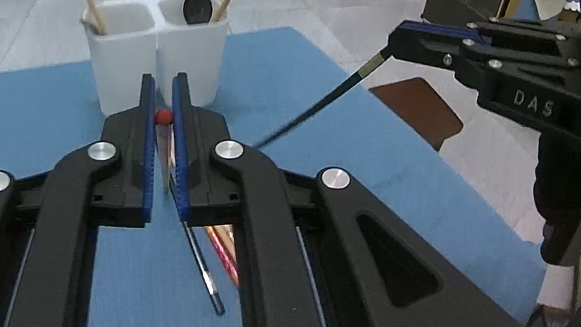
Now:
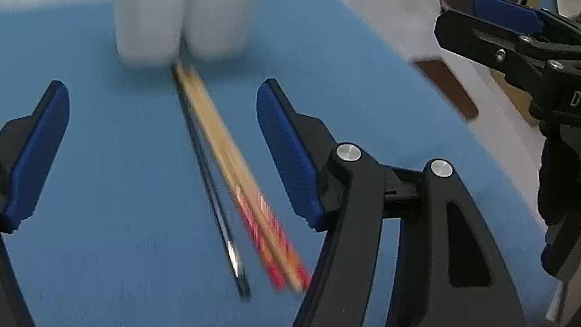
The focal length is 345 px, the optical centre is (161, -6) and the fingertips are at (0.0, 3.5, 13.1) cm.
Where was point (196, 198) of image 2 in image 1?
[174, 235]
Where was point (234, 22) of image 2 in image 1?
[202, 76]
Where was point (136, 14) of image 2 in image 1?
[113, 78]
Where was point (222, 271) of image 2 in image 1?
[199, 293]
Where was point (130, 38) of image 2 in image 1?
[110, 97]
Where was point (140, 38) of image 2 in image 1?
[118, 96]
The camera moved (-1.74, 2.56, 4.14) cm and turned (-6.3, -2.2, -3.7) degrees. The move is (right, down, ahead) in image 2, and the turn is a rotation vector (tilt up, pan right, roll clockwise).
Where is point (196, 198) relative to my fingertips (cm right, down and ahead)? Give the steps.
Same point in image 1: (174, 235)
Lens distortion: too large to triangulate
Depth ~ 22.0 cm
Right of the camera ~ 2.5 cm
Down from the camera ~ 15.0 cm
Offset = (right, down, depth) - fingertips = (2.5, 15.0, 22.0) - (0.0, 3.5, 13.1) = (2.5, 11.5, 8.9) cm
Is that point where the fingertips would close? no
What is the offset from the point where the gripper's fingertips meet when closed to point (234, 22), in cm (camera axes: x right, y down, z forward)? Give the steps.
Same point in image 1: (202, 76)
Lens distortion: small
Corrected for the turn = (202, 76) rotated by (6.3, 2.2, 3.7) degrees = (210, 40)
Disparity in x = 210 - 234 = -24 px
Pixels from centre = 210 - 161 = 49 px
Depth = (focal length * move right - pixels from centre * move ahead) / disparity = (345 * (-1.74) - 49 * 4.14) / (-24) = (-600.3 - 202.86) / (-24) = -803.16 / (-24) = 33.5 cm
Right of the camera = (x - centre x) * depth / focal length = (234 - 161) * 33.5 / 345 = 7.1 cm
Down from the camera = (y - centre y) * depth / focal length = (22 - (-6)) * 33.5 / 345 = 2.7 cm
Offset = (right, down, depth) - fingertips = (7.1, 2.7, 33.5) - (0.0, 3.5, 13.1) = (7.1, -0.8, 20.4) cm
Is that point where the fingertips would close? no
